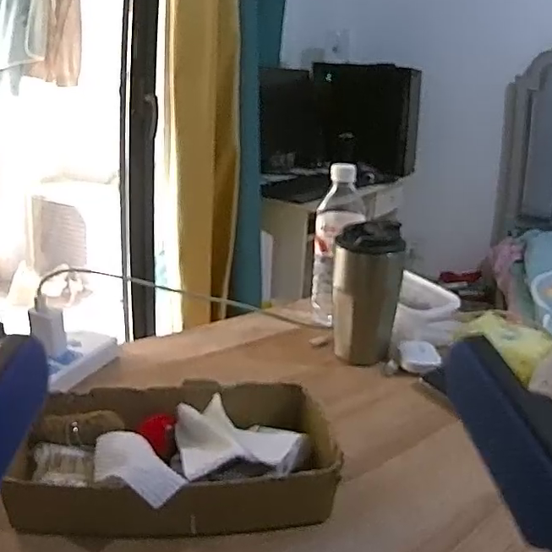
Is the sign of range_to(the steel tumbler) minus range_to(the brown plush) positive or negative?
positive

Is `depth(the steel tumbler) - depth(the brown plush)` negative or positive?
positive

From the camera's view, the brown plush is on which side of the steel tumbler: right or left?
left

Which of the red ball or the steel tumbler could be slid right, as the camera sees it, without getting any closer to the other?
the steel tumbler

